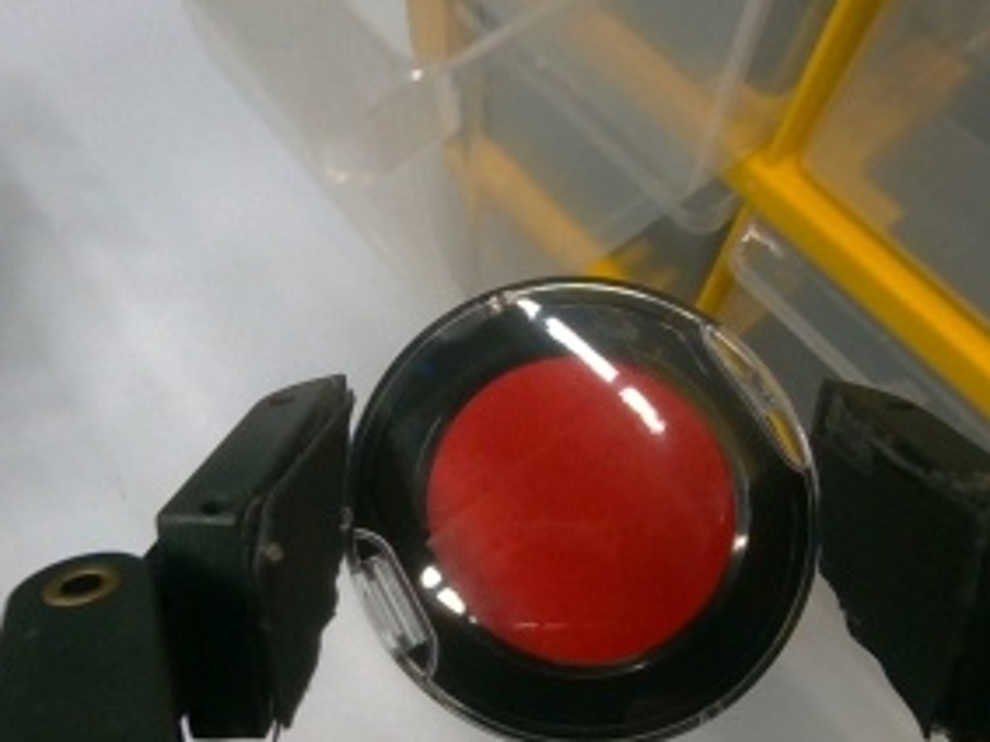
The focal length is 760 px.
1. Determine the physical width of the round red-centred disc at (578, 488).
around 33 millimeters
